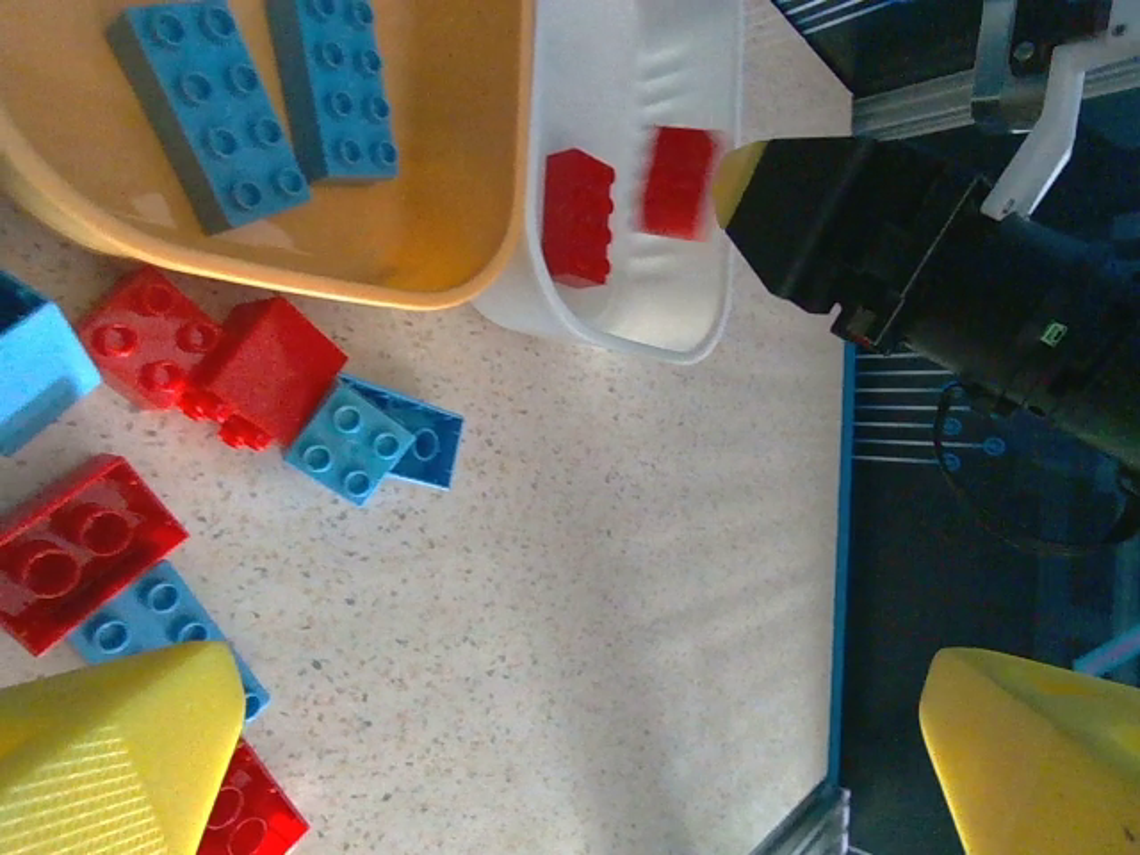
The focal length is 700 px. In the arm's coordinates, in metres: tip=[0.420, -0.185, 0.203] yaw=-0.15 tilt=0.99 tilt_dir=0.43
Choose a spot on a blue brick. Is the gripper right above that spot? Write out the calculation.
Blue brick: pixel (184, 54)
Going straight down, the gripper lands at: (126, 546)
Offset right in the image ≈ 0.012 m
Offset up in the image ≈ 0.146 m
Image right, in the arm's axes = (cos(yaw), sin(yaw)) = (cos(-0.15), sin(-0.15)) = (0.989, -0.149)
Image up, in the arm's axes = (-sin(yaw), cos(yaw)) = (0.149, 0.989)
Move = offset right × image right + offset up × image up = 0.012 × (0.989, -0.149) + 0.146 × (0.149, 0.989) = (0.034, 0.143) m
New position = tip + move = (0.420, -0.185) + (0.034, 0.143) = (0.454, -0.042) m
Distance to move = √(0.034² + 0.143²) = 0.147 m
Lined up (within 0.02 m)? 0.147 ≥ 0.02, so no
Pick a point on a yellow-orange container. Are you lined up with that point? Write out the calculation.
Yellow-orange container: pixel (421, 239)
Going straight down, the gripper lands at: (126, 546)
Offset right in the image ≈ 0.103 m
Offset up in the image ≈ 0.111 m
Image right, in the arm's axes = (cos(yaw), sin(yaw)) = (cos(-0.15), sin(-0.15)) = (0.989, -0.149)
Image up, in the arm's axes = (-sin(yaw), cos(yaw)) = (0.149, 0.989)
Move = offset right × image right + offset up × image up = 0.103 × (0.989, -0.149) + 0.111 × (0.149, 0.989) = (0.118, 0.094) m
New position = tip + move = (0.420, -0.185) + (0.118, 0.094) = (0.538, -0.091) m
Distance to move = √(0.118² + 0.094²) = 0.151 m
Lined up (within 0.02 m)? 0.151 ≥ 0.02, so no
